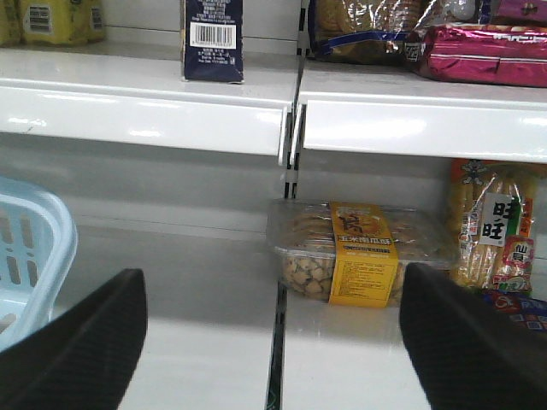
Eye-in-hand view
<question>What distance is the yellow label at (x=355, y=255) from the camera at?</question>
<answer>approximately 49.8 cm</answer>
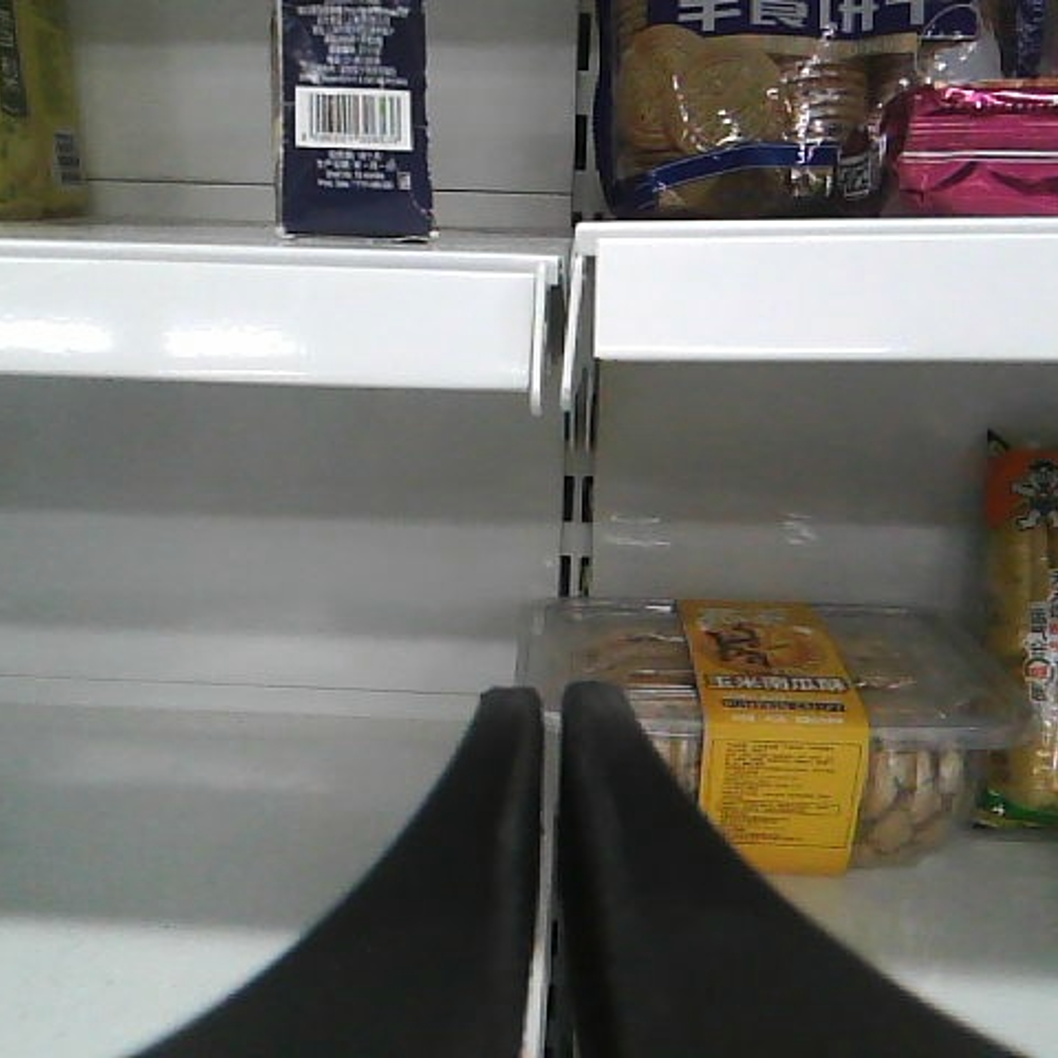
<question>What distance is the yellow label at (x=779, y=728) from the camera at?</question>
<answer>approximately 48.0 cm</answer>
